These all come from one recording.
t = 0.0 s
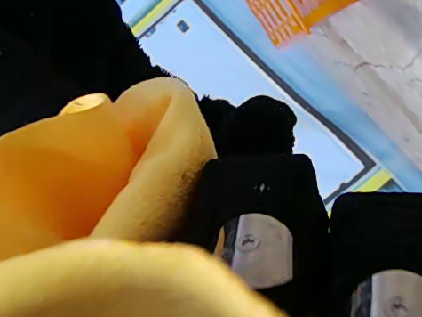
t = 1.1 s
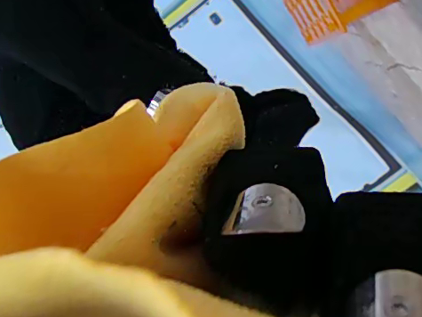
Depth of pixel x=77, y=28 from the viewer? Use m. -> The camera is 0.15m from pixel x=77, y=28.
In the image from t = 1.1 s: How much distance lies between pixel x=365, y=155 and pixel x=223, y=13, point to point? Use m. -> approx 0.41m
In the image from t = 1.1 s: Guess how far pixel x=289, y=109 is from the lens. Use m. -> About 0.20m from the camera.
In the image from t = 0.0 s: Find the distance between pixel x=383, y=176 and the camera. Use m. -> About 0.54m.
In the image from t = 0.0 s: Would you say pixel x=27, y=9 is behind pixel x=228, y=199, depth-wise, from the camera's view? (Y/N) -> Y.
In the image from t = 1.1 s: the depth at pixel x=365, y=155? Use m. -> 0.58m or so.
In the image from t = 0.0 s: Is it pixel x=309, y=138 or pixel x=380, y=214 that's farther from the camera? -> That's pixel x=309, y=138.
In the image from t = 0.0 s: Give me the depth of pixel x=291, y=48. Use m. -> The camera is 0.72m from pixel x=291, y=48.
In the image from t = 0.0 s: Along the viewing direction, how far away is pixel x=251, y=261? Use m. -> Depth: 0.09m.
